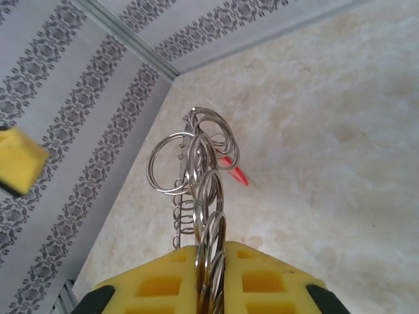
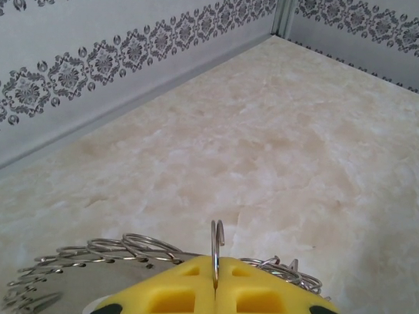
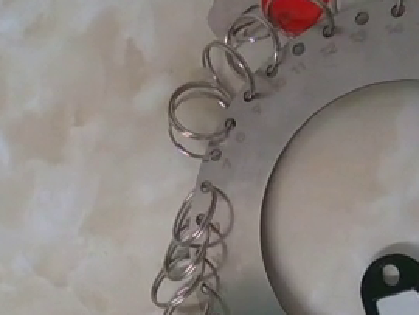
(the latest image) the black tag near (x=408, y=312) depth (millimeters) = 174
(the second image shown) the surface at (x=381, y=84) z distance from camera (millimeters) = 622
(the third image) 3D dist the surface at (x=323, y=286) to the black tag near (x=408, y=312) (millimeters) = 28
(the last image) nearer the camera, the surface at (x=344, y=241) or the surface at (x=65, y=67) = surface at (x=344, y=241)
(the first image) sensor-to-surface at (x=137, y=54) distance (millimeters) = 842
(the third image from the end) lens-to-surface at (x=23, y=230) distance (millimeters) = 664
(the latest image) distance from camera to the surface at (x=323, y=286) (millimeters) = 189
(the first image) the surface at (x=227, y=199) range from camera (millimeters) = 434
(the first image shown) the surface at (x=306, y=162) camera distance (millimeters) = 361
